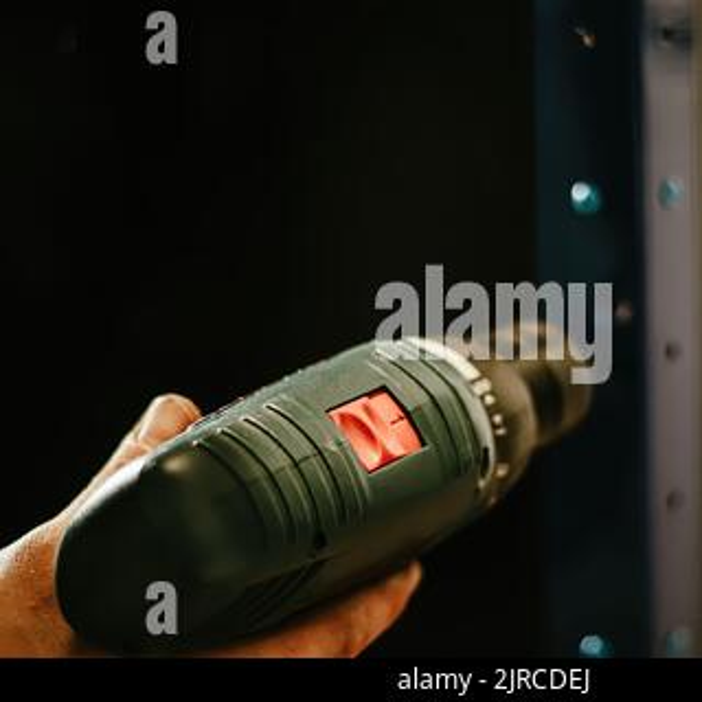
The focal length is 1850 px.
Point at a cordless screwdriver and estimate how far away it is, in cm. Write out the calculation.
Position in the image: (306, 490)
Edge pixels: (60, 599), (573, 363)
Apparent span = √((573 - 60)² + (599 - 363)²) = 565 px
Physical span ≈ 17.0 cm
Depth = focal length × physical span / apparent span = 1850 × 17.0 / 565 = 55.7 cm
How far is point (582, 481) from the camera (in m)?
0.701
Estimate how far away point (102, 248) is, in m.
0.663
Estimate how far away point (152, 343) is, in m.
0.663
